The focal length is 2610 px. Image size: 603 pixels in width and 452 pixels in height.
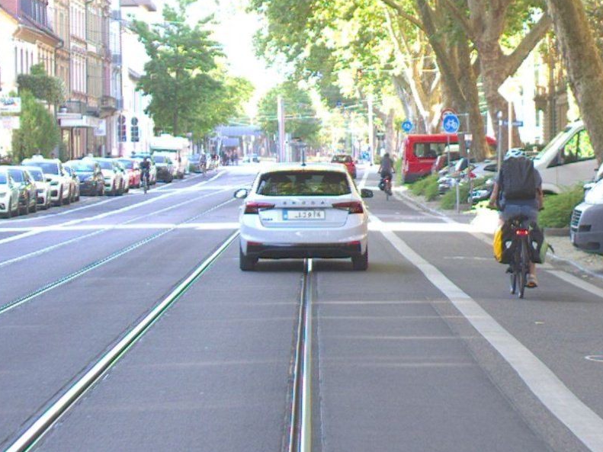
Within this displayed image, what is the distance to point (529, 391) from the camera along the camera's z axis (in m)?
17.1

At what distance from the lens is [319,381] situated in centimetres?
1774

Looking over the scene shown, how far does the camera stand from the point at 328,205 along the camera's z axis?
33.6 metres

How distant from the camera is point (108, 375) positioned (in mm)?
18278

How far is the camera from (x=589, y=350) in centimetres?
2089

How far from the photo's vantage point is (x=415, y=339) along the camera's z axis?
2155 cm

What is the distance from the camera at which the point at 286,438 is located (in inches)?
556

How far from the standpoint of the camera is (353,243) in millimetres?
33581

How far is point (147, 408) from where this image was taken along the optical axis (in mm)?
15686
